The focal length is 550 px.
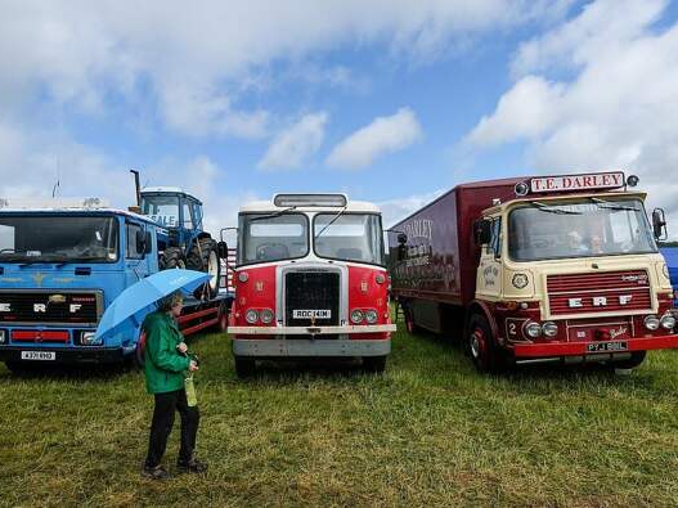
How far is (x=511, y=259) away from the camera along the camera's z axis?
7688 millimetres

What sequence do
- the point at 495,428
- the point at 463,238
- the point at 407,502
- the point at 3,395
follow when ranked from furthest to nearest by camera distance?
the point at 463,238 > the point at 3,395 > the point at 495,428 > the point at 407,502

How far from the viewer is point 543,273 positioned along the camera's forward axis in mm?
7376

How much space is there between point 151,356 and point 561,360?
18.7 ft

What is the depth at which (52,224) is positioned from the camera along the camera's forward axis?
26.5 ft

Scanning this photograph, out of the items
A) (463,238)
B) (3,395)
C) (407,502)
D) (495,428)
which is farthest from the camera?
(463,238)

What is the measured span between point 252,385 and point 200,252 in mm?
6268

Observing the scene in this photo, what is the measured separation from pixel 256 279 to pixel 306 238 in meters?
1.00

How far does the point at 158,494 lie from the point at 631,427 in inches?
181

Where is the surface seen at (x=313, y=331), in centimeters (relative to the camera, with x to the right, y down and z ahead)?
(-36, 108, 773)

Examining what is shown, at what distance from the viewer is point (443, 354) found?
10.6m

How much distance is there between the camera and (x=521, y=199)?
25.6ft

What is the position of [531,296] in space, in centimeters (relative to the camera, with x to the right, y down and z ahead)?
(253, 56, 733)

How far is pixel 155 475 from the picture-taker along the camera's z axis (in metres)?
4.41

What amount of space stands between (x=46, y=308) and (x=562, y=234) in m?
7.38

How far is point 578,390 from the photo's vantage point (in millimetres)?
7302

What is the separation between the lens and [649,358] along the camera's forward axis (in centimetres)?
959

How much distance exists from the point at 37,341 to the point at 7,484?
12.6ft

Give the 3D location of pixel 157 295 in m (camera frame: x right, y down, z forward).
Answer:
(-1.34, 0.30, 4.01)

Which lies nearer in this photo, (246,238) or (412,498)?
(412,498)

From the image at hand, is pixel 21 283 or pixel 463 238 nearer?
pixel 21 283

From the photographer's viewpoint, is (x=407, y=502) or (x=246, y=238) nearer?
(x=407, y=502)

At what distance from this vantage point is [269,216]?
8.37 m
